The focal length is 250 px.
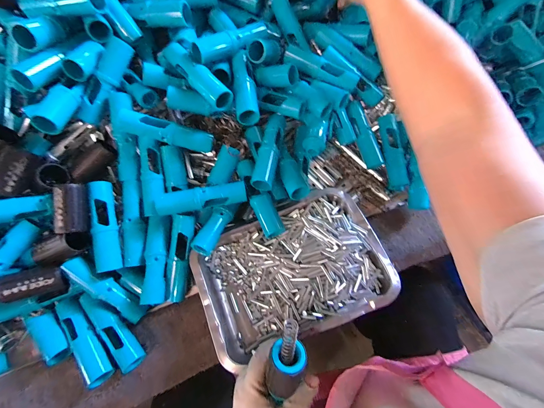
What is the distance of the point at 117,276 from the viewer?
351mm

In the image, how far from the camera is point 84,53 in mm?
334

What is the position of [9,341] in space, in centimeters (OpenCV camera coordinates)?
(-36.3, 19.0, 34.9)

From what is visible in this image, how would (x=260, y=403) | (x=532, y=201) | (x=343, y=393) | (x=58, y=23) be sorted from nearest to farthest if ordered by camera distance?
1. (x=532, y=201)
2. (x=260, y=403)
3. (x=343, y=393)
4. (x=58, y=23)

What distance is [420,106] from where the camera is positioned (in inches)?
11.01

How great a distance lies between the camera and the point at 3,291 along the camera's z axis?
0.294 meters

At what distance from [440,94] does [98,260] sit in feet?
1.472

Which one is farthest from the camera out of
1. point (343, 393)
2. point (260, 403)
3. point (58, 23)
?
point (58, 23)

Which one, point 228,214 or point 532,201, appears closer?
point 532,201

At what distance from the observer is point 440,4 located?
1.449 ft

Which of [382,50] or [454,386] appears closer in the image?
[454,386]

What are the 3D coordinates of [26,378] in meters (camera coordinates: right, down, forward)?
(-0.319, 0.227, 0.328)

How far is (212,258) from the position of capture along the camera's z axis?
36.8 cm

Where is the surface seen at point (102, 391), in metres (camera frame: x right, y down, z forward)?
(-0.213, 0.236, 0.317)

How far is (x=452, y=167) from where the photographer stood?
0.826 ft

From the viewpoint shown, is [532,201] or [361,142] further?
[361,142]

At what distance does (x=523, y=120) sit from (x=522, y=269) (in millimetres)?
407

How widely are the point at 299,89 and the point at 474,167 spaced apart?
9.56 inches

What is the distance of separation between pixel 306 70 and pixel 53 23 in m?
0.351

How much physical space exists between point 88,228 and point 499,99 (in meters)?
0.482

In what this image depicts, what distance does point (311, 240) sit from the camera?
36.0 cm

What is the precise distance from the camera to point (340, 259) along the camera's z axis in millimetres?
354

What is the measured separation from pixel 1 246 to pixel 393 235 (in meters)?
0.531
